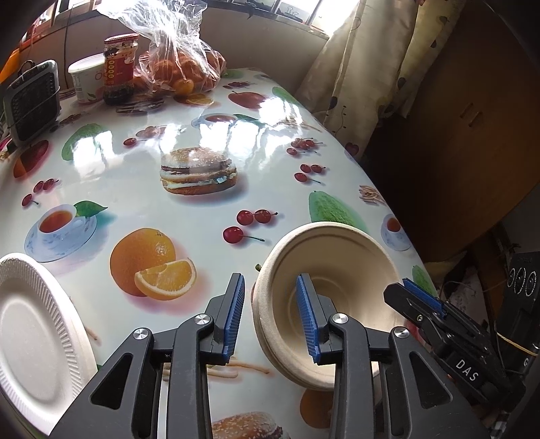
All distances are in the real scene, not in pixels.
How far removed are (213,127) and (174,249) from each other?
208 millimetres

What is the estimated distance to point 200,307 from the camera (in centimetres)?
15.6

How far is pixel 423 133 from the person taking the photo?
25.92 inches

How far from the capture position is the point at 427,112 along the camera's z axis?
0.613m

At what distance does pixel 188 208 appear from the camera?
201mm

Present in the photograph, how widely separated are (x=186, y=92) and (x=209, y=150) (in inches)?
6.95

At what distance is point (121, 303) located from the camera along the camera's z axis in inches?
5.18

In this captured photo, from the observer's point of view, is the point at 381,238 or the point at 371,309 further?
the point at 381,238

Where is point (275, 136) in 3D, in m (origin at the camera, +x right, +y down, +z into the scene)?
(0.012, -0.151, 0.325)

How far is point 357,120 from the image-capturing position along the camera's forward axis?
49.0 centimetres

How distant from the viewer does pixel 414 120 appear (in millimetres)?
675

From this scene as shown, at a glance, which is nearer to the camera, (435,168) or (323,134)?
(323,134)

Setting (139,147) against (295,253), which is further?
(139,147)

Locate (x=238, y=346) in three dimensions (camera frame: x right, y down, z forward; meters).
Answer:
(-0.024, 0.098, 0.149)

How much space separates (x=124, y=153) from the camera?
8.18 inches

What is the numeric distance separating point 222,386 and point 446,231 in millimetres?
975

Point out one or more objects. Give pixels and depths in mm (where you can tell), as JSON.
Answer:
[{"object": "white ridged plate", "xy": [30, 324]}, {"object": "white cup", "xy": [84, 78]}, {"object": "small black heater", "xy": [32, 101]}, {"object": "fruit-print table", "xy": [203, 135], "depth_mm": 270}, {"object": "red-lidded jar", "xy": [120, 68]}, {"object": "curtain", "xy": [365, 68], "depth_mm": 385}]

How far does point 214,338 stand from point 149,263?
0.400ft
